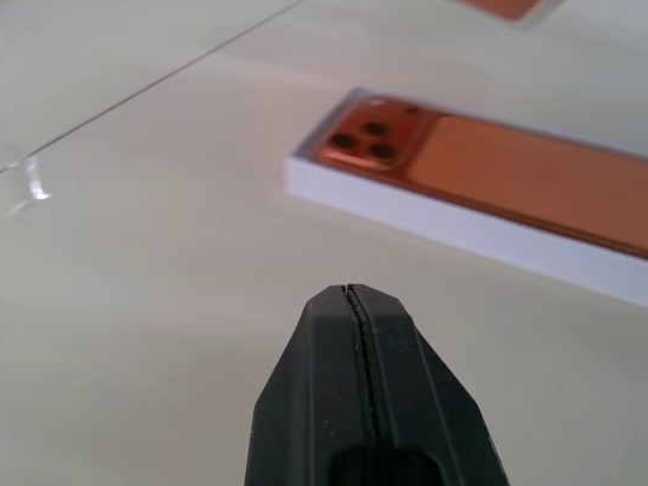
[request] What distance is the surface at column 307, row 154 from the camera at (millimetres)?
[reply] 241mm
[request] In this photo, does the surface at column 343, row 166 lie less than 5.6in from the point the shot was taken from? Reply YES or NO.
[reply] NO
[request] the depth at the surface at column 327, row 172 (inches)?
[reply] 9.0in
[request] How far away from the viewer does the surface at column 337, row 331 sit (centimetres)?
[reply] 7.3cm
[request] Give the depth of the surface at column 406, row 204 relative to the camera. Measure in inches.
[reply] 8.5in
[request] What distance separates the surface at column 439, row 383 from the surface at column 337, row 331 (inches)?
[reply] 0.7in
